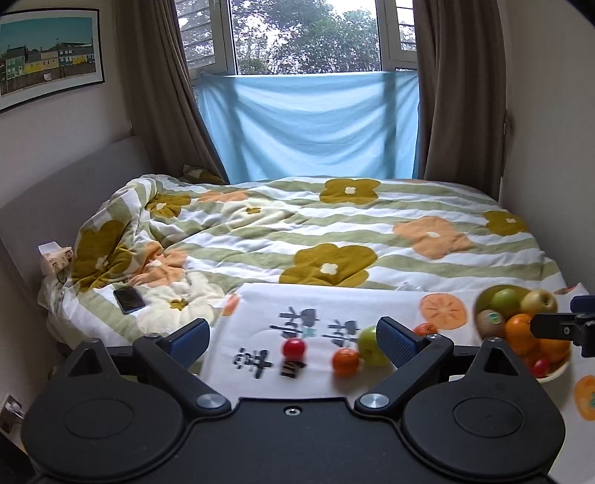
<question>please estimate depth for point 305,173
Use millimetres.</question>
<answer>approximately 1636 mm</answer>
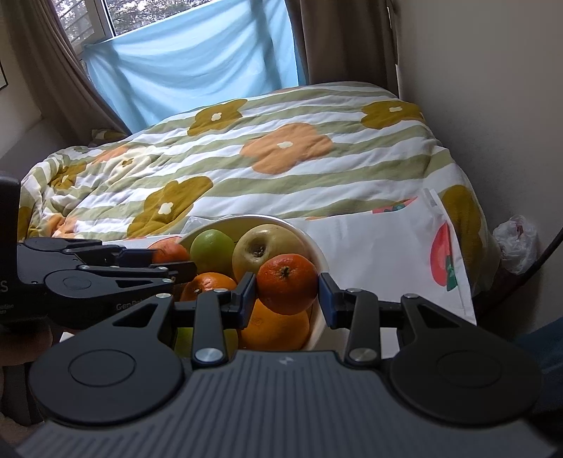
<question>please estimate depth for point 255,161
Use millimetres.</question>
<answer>approximately 771 mm</answer>
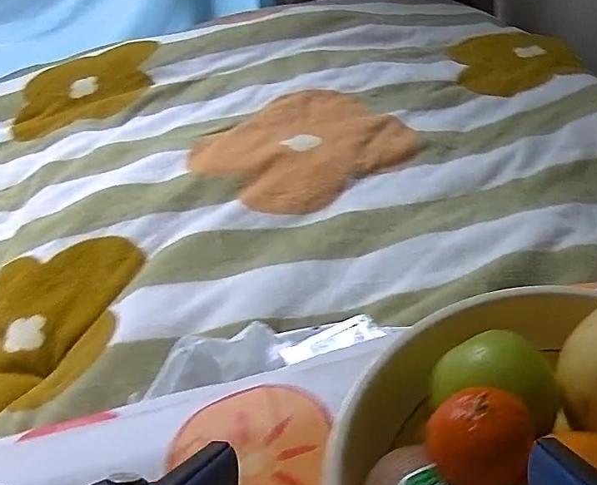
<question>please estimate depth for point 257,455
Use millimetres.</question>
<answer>approximately 266 mm</answer>
